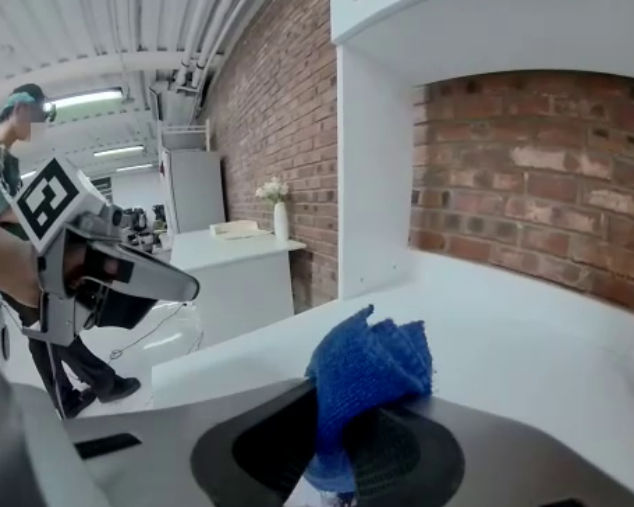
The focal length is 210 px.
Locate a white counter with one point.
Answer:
(556, 343)

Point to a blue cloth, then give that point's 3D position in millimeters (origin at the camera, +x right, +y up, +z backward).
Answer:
(365, 361), at (18, -40, -71)

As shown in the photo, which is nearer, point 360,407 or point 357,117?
point 360,407

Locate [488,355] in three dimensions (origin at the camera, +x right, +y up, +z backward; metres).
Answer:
(0.255, -0.149, -0.236)

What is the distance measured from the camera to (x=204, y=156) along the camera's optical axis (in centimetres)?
201.3

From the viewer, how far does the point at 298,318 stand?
381 millimetres

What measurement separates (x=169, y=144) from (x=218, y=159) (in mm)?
1121

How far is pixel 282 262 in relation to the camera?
1.002 meters

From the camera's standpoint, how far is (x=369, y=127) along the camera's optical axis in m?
0.384

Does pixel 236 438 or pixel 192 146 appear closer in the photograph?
pixel 236 438

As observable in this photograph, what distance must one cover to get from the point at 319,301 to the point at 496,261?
84.1 cm

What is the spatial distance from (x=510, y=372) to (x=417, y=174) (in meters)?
0.529

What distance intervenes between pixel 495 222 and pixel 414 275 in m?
0.243

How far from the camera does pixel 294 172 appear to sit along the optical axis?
1.067m

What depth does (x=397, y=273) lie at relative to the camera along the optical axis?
543 millimetres

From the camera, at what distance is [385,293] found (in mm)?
460

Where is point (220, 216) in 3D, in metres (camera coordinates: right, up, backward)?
(-1.056, 0.415, -2.247)

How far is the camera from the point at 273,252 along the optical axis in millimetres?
969

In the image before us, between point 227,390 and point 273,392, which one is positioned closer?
point 273,392
